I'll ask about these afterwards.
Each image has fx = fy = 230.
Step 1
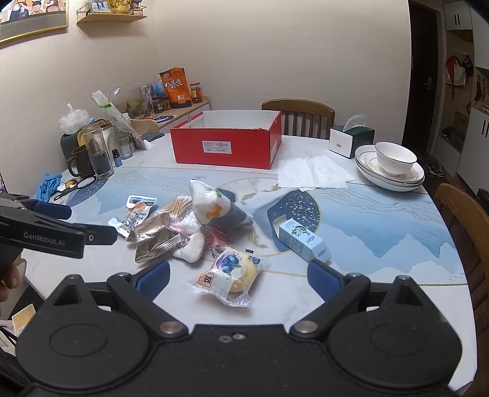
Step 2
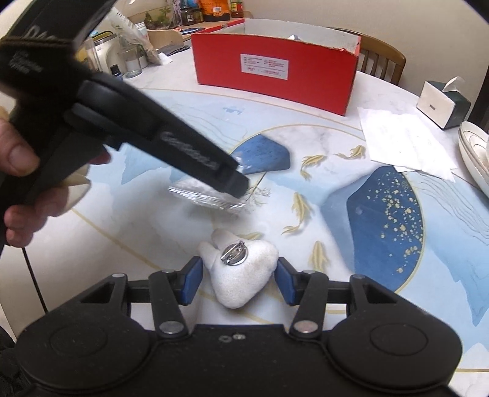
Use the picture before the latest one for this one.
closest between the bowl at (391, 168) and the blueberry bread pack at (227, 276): blueberry bread pack
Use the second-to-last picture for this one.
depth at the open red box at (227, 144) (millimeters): 564
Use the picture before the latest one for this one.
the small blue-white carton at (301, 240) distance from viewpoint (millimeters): 326
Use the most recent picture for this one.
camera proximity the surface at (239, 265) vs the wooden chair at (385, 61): surface at (239, 265)
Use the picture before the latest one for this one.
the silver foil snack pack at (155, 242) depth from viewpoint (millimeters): 338
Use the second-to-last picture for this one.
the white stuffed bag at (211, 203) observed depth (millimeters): 316
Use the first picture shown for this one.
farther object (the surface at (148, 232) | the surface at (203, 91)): surface at (203, 91)
